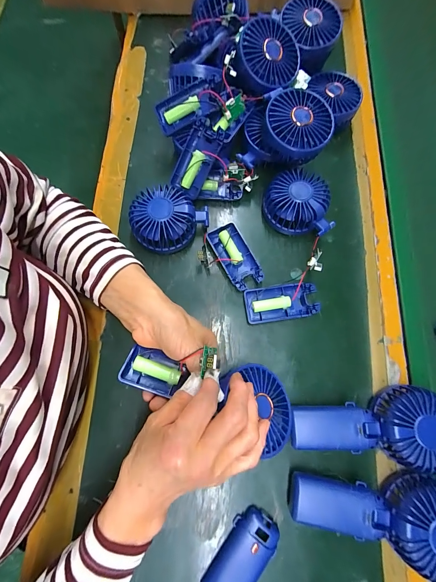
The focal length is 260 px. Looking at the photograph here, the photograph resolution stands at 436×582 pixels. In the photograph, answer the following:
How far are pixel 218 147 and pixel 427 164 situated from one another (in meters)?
0.989

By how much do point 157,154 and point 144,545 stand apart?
1.487ft

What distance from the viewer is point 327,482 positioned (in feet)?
0.918

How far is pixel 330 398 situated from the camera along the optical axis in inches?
12.54

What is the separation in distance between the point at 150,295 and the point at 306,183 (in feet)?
0.804

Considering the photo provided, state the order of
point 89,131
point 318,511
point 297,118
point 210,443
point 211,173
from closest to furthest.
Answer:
point 210,443 → point 318,511 → point 297,118 → point 211,173 → point 89,131

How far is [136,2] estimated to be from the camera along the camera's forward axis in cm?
45.0

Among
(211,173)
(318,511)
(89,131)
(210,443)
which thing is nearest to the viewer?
(210,443)

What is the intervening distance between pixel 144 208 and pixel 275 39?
279 mm

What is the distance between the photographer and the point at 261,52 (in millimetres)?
338

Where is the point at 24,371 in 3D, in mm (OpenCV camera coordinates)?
(-145, 60, 195)

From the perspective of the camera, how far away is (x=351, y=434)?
0.925 feet

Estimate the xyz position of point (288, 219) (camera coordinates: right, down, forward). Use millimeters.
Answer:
(93, -95, 347)

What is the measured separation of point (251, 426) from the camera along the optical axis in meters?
0.207

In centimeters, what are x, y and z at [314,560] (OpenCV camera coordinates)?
(10.4, 28.9, 28.1)

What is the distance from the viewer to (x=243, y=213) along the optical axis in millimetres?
386

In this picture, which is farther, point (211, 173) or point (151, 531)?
point (211, 173)

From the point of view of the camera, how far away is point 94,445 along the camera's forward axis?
11.79 inches

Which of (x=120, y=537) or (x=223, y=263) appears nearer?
(x=120, y=537)

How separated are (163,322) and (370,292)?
281 millimetres

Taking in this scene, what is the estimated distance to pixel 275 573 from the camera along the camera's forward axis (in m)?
0.280

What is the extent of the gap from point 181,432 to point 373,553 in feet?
0.948

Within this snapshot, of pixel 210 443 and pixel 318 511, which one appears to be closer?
pixel 210 443
